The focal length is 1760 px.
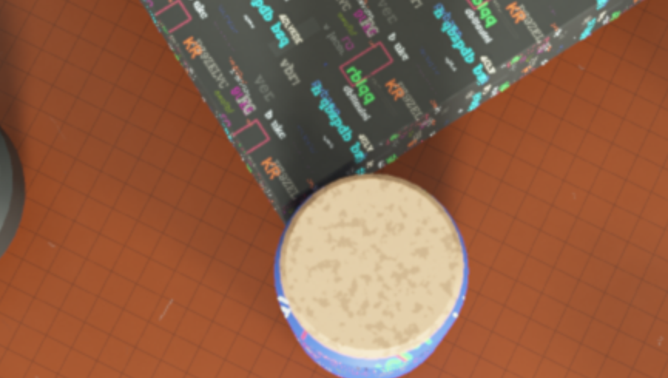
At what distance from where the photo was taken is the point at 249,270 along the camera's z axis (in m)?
0.717

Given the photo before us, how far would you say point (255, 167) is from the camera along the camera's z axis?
662 mm

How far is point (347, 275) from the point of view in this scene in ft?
1.895

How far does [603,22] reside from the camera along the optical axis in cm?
72.2

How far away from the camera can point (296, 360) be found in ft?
2.336

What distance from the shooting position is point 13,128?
728mm
